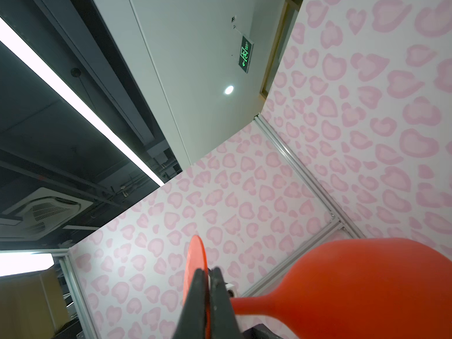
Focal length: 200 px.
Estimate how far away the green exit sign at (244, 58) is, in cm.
194.5
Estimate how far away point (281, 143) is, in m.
0.900
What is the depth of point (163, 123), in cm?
240.1
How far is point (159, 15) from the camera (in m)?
1.428
